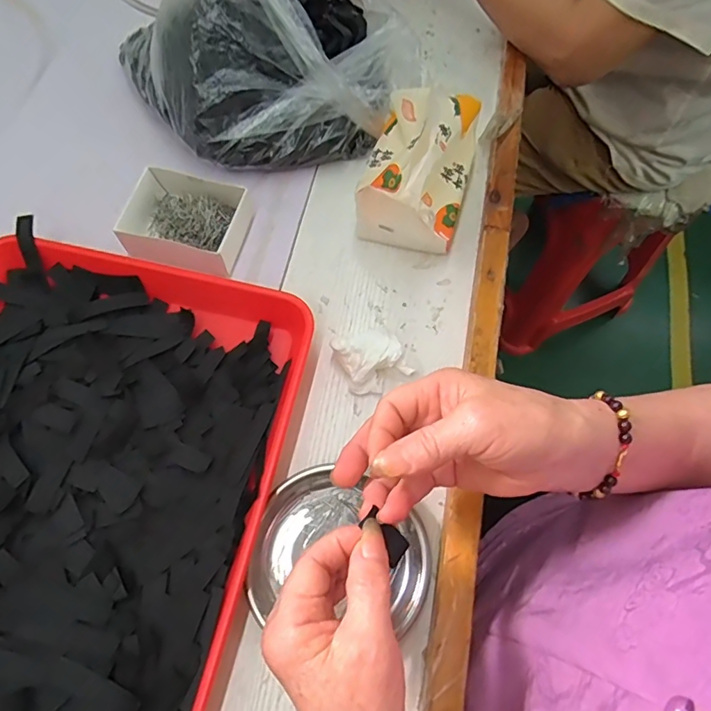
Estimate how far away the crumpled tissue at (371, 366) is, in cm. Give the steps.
Edge pixels: (351, 334), (382, 394)
Physical size ≈ 5.8 cm
Size in pixels = √((382 − 351)² + (394 − 334)²) = 68 px
Focal length ≈ 500 px
Distance from the camera = focal length × physical size ÷ size in pixels = 500 × 5.8 ÷ 68 = 42.6 cm
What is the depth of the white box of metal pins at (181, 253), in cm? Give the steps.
Edge pixels: (123, 209), (245, 238)
Physical size ≈ 11.9 cm
Size in pixels = √((245 − 123)² + (238 − 209)²) = 125 px
Distance from the camera = focal length × physical size ÷ size in pixels = 500 × 11.9 ÷ 125 = 47.6 cm
